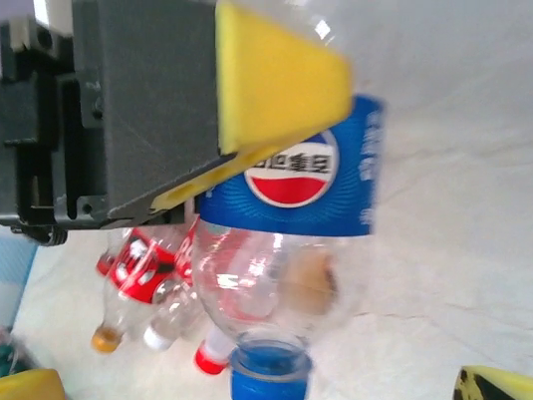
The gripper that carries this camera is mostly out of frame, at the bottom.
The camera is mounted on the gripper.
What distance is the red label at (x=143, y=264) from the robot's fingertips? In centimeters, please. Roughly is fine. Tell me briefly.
Approximately 31 cm.
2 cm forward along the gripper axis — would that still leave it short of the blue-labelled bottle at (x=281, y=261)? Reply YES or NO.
YES.
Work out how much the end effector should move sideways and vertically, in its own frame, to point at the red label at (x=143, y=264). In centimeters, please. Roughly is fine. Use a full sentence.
Move the gripper 11 cm to the left and 12 cm down.
